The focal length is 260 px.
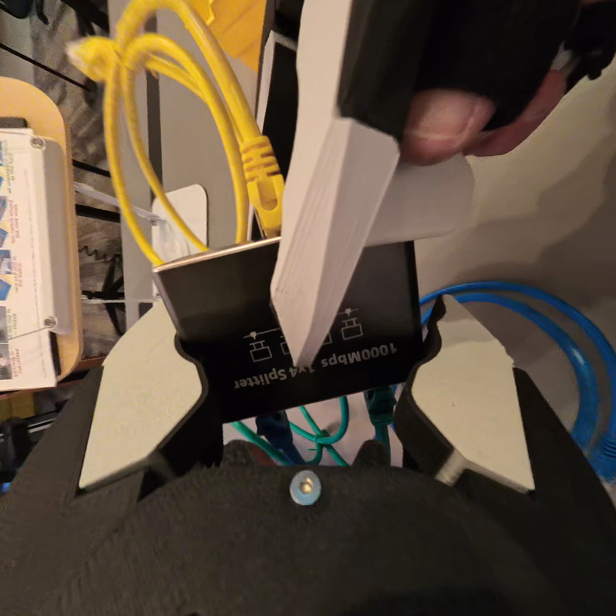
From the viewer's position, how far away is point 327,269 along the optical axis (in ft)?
0.207

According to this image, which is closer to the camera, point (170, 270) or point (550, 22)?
point (550, 22)

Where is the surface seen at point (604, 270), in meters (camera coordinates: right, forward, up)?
(0.194, 0.169, 0.025)

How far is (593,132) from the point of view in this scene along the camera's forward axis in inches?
6.63

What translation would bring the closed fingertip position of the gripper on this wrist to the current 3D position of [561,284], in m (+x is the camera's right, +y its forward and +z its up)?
(0.177, 0.038, 0.006)

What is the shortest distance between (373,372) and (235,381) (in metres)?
0.050

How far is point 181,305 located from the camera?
8.4 centimetres

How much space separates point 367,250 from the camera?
8.3cm

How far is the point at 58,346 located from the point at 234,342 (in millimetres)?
341

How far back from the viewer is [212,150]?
0.384 meters

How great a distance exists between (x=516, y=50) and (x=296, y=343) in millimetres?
77

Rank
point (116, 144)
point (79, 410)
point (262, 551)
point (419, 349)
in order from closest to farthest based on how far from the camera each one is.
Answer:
1. point (262, 551)
2. point (79, 410)
3. point (419, 349)
4. point (116, 144)

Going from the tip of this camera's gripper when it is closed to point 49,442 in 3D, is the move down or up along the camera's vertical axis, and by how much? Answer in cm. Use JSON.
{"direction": "down", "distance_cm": 4.2}

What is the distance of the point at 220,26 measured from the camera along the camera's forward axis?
9.38 inches

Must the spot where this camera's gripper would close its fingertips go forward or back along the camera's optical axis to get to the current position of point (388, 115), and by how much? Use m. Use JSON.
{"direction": "back", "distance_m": 0.095}

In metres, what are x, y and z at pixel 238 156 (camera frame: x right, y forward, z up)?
(-0.022, 0.080, 0.047)

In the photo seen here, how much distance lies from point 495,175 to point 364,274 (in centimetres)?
19.1

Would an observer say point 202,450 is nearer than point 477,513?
No

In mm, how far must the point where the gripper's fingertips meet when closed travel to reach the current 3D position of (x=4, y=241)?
364

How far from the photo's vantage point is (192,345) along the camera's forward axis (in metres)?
0.088

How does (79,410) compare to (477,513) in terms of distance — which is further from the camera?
(79,410)

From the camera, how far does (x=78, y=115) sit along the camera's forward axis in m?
2.563

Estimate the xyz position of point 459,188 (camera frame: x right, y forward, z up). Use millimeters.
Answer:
(46, 78, 36)

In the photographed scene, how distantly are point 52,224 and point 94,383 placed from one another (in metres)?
0.318

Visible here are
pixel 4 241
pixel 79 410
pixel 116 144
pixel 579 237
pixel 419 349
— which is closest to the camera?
pixel 79 410

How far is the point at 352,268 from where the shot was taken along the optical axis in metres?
0.065

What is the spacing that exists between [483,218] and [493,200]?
14 mm
